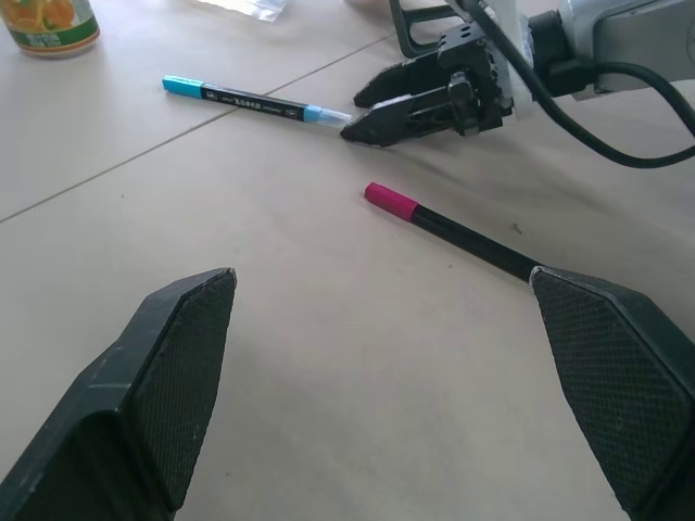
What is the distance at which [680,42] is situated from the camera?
204 mm

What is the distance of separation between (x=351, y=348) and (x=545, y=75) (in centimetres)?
18.8

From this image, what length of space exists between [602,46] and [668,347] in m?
0.219

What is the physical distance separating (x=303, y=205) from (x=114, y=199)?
0.107 metres

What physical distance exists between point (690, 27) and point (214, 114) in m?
0.274

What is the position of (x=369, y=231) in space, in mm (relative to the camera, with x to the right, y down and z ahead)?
(11, -17, 229)

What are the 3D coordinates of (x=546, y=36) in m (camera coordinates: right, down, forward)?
(0.109, -0.125, 0.230)

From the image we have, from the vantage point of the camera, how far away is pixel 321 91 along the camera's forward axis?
0.323 m

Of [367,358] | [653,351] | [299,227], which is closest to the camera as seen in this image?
[653,351]

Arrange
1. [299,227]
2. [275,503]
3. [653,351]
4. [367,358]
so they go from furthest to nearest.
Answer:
[299,227]
[367,358]
[275,503]
[653,351]

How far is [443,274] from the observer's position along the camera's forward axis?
0.213 meters

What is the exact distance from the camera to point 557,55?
23.2 centimetres

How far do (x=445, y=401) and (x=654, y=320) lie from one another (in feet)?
0.361

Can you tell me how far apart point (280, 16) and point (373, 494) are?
0.424m

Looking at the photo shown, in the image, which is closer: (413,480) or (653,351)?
(653,351)

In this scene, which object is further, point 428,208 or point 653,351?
point 428,208

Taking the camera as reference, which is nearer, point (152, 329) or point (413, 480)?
point (152, 329)

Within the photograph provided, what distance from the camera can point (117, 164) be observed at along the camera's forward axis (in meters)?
0.257

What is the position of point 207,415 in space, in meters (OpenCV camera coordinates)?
(-0.026, 0.029, 0.078)

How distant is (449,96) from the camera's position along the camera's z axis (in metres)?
0.242

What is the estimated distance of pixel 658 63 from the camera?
0.213 m

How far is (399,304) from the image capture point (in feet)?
0.650

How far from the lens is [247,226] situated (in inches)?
8.95
